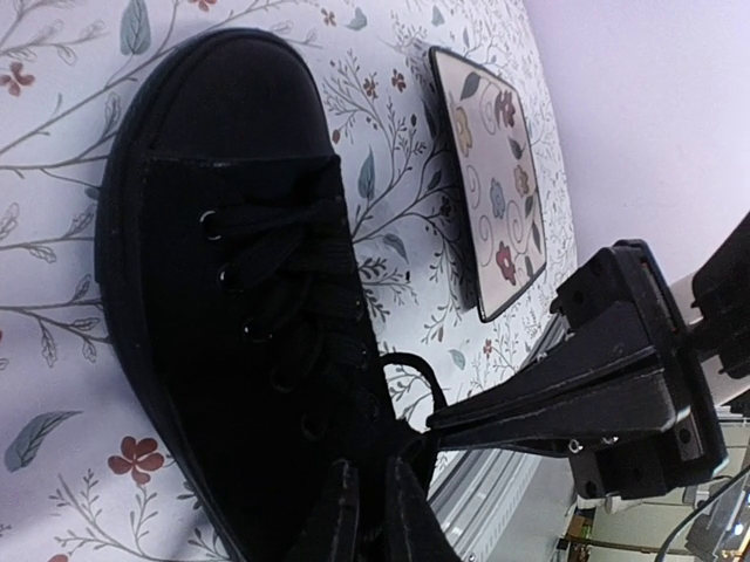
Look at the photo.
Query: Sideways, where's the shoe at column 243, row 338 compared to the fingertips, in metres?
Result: Left 0.037 m.
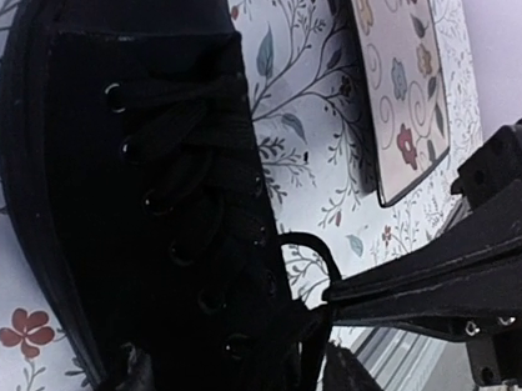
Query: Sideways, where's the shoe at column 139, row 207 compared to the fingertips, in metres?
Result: Left 0.029 m.
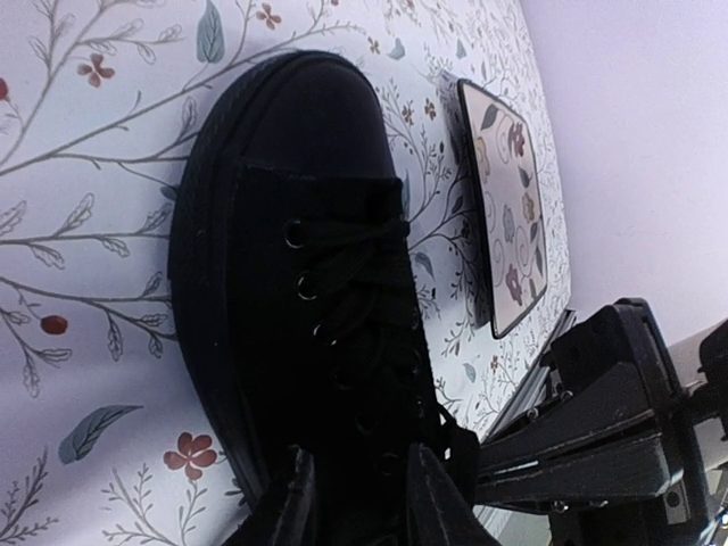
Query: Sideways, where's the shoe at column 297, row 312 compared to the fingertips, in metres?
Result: Left 0.019 m.
